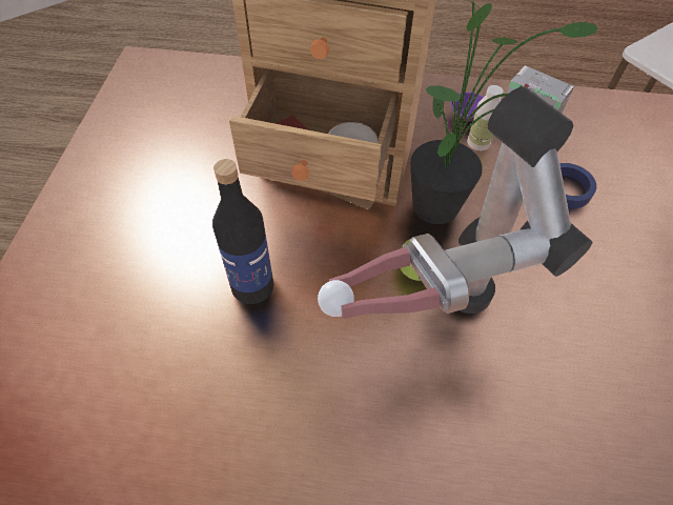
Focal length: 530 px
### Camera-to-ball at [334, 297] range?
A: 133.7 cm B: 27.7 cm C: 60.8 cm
C

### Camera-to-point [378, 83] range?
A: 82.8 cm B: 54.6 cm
A

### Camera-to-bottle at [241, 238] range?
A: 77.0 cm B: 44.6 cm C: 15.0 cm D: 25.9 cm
A

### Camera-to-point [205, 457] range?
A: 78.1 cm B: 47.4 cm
A

